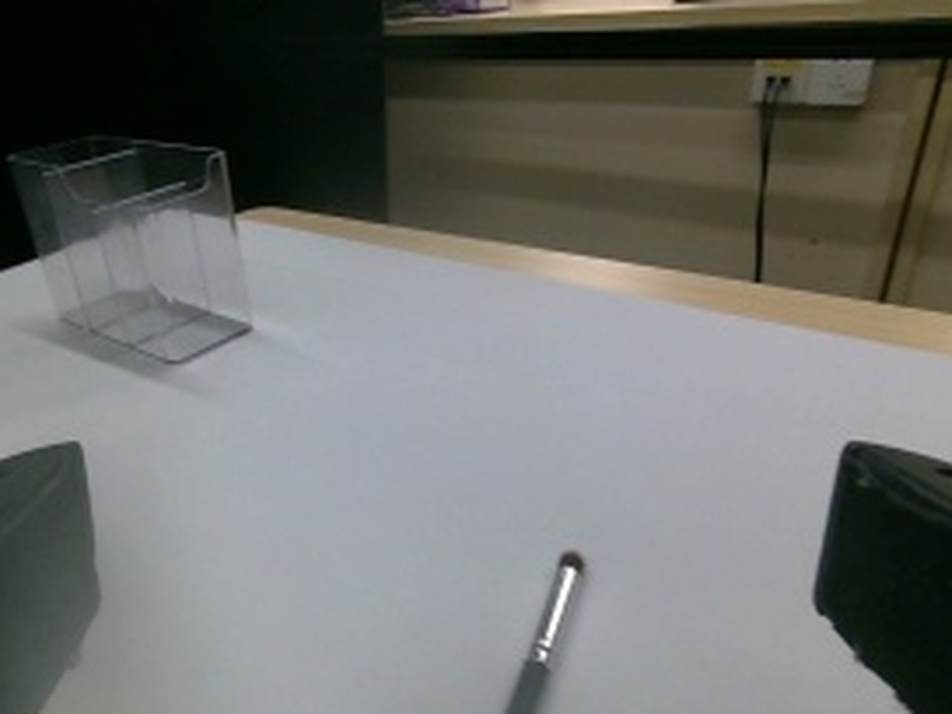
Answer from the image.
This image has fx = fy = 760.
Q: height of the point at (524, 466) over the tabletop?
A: Its height is 0.000 meters.
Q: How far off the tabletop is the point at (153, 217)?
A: Its height is 0.080 meters.
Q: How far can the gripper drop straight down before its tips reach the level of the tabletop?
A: The tips are 0.111 meters up.
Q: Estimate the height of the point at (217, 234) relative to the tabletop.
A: It's 0.061 meters up.
